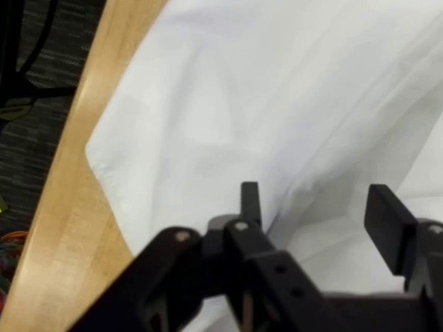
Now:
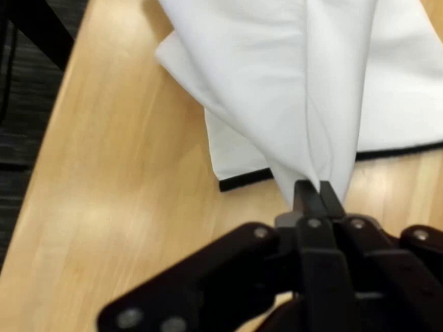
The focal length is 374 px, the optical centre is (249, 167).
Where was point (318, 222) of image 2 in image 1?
on the gripper
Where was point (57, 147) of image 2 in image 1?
[92, 107]
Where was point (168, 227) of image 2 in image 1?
hidden
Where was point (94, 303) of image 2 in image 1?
hidden
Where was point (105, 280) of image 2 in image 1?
hidden
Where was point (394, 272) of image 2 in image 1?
on the gripper
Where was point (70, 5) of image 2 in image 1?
out of view
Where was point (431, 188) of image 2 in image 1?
out of view
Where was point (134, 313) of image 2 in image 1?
on the gripper
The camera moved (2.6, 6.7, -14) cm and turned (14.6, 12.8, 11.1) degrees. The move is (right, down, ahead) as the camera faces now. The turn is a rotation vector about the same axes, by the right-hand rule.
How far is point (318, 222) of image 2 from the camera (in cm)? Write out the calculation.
In image 1: it moves with the camera, so can't triangulate
Depth ≈ 12.6 cm
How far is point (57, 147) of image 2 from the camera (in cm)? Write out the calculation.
In image 1: (92, 107)
Lens distortion: small
Corrected for the turn = (92, 107) rotated by (-14.6, -12.8, -11.1) degrees = (-19, 246)
Shift in y = 246 - 147 = 99 px
Pixels from centre = 246 - 167 = 79 px
Depth = (focal length × move down - pixels from centre × move ahead) / shift = (374 × 6.7 - 79 × (-14)) / 99 = (2505.8 - (-1106)) / 99 = 3611.8 / 99 = 36.5 cm
